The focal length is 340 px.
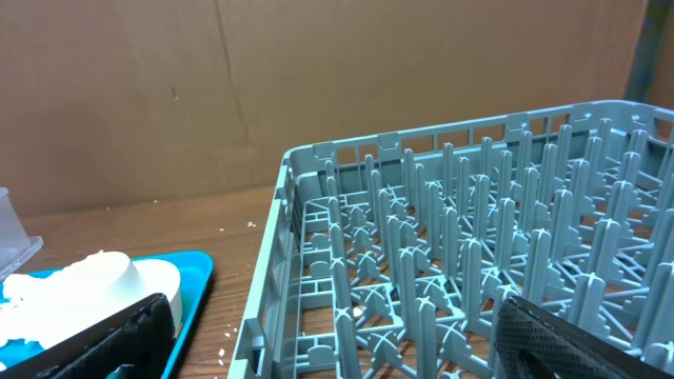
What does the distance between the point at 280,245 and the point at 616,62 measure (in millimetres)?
634

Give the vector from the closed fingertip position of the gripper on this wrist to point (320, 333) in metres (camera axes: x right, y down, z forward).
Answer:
(-0.012, 0.102, 0.228)

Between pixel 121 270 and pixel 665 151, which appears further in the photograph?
pixel 665 151

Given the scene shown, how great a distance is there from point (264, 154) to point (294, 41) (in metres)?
0.201

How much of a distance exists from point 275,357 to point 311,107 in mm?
436

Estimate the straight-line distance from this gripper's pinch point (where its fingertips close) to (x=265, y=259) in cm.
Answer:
17.2

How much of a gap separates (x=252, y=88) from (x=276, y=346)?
1.455 feet

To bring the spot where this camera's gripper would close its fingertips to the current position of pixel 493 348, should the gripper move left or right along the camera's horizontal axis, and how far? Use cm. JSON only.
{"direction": "right", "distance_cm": 11.8}

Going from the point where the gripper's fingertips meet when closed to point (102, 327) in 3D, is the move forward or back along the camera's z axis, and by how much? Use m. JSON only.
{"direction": "back", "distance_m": 0.024}

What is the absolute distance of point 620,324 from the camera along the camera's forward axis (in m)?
0.281

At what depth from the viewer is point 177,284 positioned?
1.132 feet

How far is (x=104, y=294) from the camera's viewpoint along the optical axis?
296 millimetres

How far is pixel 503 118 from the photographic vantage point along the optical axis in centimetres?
48.4

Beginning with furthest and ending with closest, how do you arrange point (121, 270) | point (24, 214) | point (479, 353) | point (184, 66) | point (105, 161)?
1. point (24, 214)
2. point (105, 161)
3. point (184, 66)
4. point (121, 270)
5. point (479, 353)

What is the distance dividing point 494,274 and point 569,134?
0.269 meters

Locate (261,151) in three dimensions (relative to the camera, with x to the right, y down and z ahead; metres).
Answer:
(-0.132, -0.068, 0.623)

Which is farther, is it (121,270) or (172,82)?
(172,82)

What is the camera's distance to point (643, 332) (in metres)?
0.239

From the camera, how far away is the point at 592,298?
22.7 cm

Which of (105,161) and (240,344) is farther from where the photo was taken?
(105,161)

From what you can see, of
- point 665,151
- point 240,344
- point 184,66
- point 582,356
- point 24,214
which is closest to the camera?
point 582,356

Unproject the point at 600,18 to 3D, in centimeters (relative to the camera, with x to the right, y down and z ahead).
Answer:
(42.0, -26.8, 53.3)

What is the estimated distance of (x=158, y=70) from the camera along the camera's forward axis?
1.829ft

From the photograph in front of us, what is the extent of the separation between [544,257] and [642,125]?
339 millimetres

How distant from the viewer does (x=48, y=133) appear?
606 mm

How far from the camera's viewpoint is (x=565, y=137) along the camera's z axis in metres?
0.464

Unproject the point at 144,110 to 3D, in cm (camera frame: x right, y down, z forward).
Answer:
(-32.7, -13.5, 58.7)
